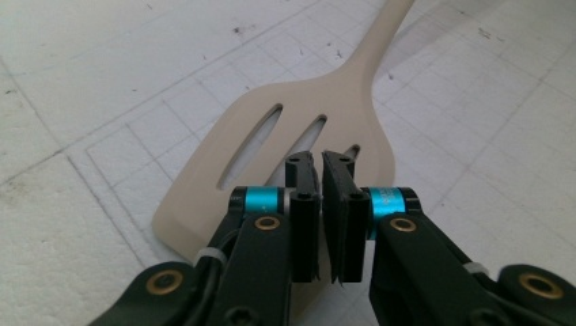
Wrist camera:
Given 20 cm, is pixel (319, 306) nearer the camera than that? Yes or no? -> yes
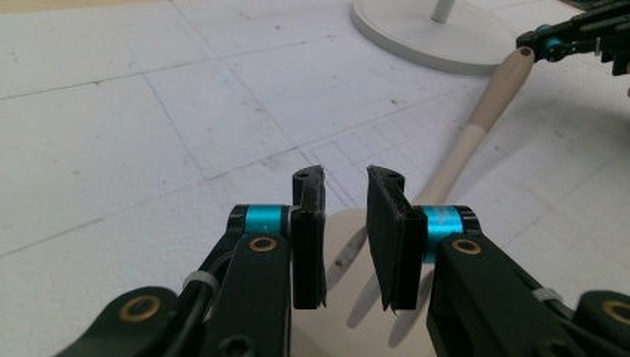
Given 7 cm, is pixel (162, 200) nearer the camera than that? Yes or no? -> no
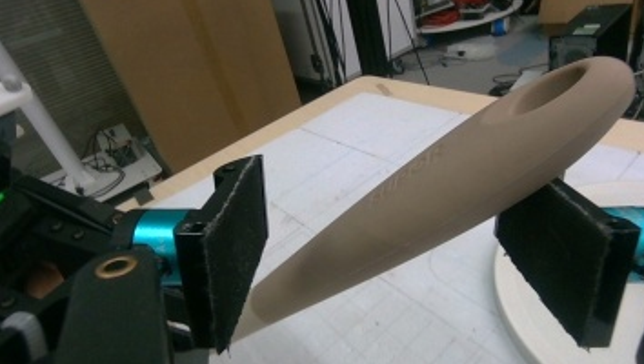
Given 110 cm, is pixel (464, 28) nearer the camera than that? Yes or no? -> no
